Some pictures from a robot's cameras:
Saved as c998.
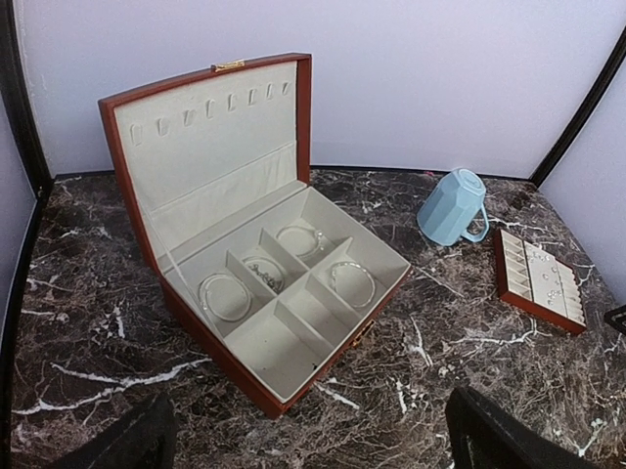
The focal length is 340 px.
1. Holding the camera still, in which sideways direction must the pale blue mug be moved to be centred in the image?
left
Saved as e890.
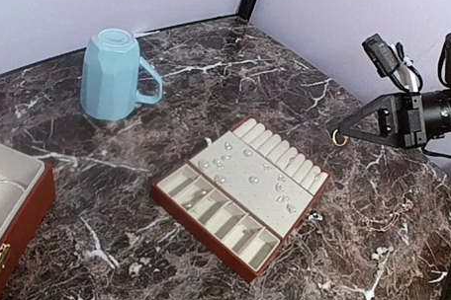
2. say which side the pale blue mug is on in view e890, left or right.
left
